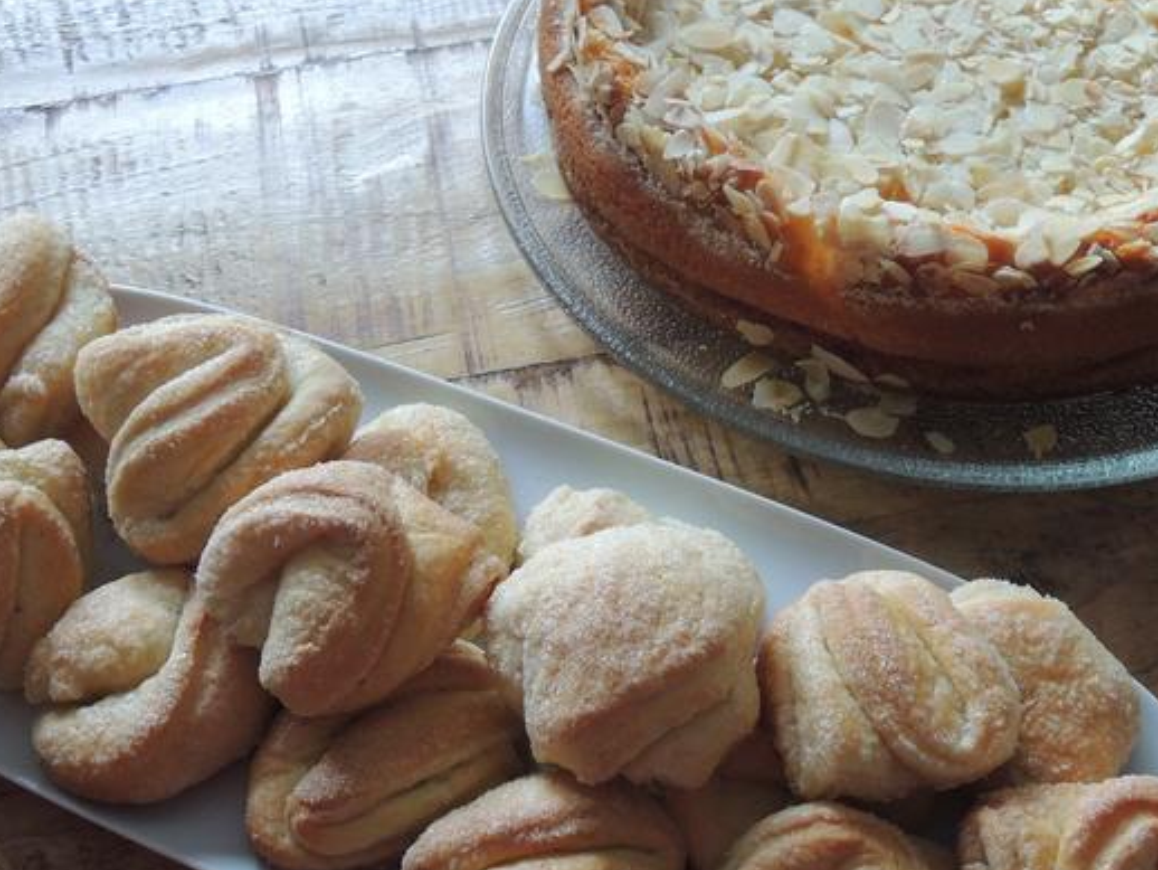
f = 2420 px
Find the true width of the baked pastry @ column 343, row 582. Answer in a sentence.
I'd estimate 8.6 cm.
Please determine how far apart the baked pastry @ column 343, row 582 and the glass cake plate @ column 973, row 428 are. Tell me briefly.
Best guess: 23.7 cm.
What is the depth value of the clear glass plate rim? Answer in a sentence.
The clear glass plate rim sits about 78.3 cm away.
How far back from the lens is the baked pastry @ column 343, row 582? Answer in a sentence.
That's 68.3 cm.
